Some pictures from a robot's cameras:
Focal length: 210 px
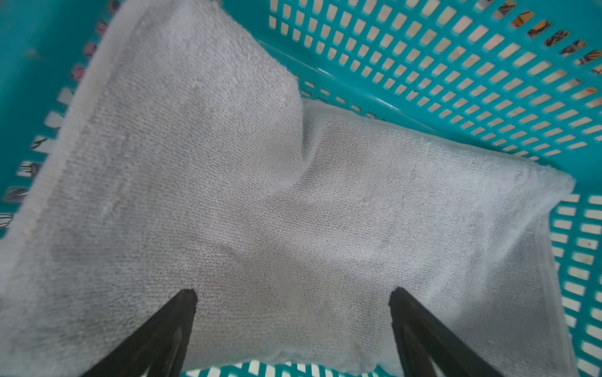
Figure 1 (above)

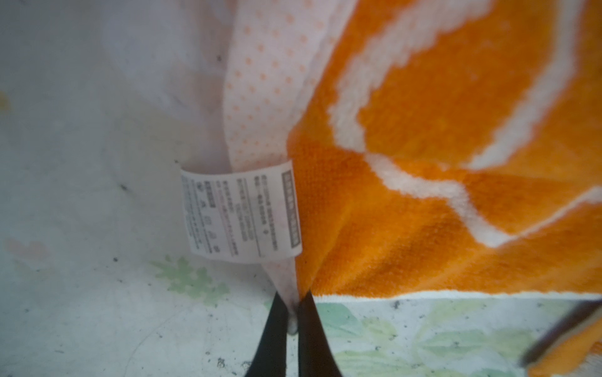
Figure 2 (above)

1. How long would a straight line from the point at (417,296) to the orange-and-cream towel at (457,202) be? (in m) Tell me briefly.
They're about 0.051 m apart.
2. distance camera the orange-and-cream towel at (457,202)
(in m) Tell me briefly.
Maybe 0.071 m.
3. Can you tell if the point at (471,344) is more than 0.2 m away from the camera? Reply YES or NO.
NO
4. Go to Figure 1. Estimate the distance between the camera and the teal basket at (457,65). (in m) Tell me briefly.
I'd say 0.138 m.
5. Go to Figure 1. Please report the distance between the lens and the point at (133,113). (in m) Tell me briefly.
Approximately 0.094 m.
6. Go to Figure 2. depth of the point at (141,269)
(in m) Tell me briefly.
It's about 0.092 m away.
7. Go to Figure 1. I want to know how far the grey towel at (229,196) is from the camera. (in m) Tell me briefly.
The camera is 0.135 m from the grey towel at (229,196).
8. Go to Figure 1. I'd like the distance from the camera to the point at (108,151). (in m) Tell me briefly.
I'd say 0.091 m.
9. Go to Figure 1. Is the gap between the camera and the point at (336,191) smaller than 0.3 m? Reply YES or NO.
YES
